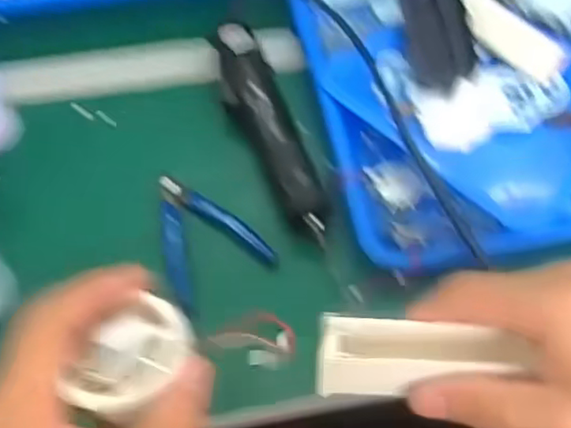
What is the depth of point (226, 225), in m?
0.451
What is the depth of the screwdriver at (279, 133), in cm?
48.1
